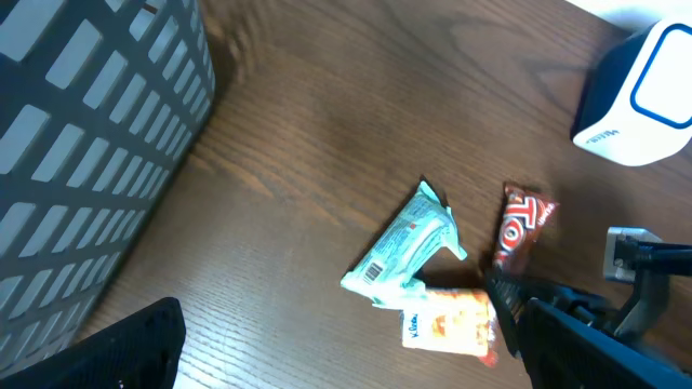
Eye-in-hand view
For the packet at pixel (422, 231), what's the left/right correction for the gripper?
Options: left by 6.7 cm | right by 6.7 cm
right by 6.7 cm

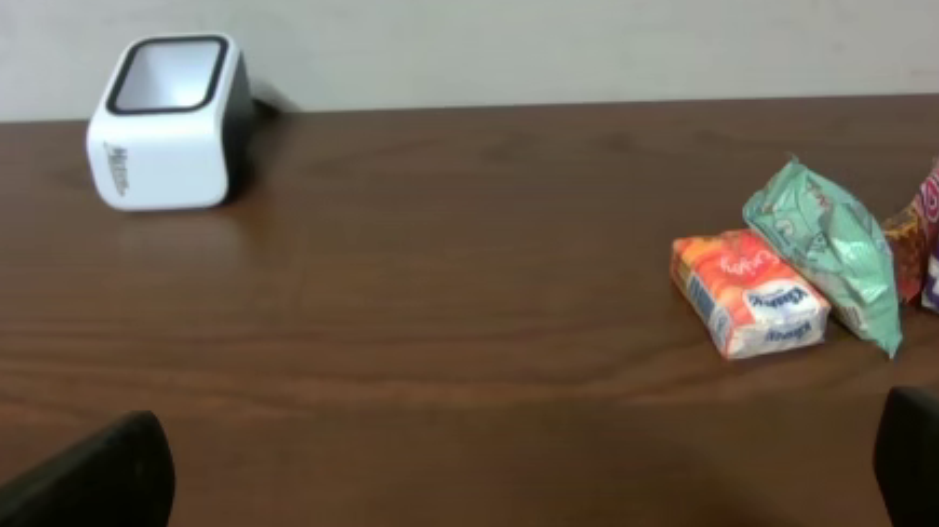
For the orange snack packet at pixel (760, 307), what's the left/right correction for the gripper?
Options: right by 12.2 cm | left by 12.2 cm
right by 12.2 cm

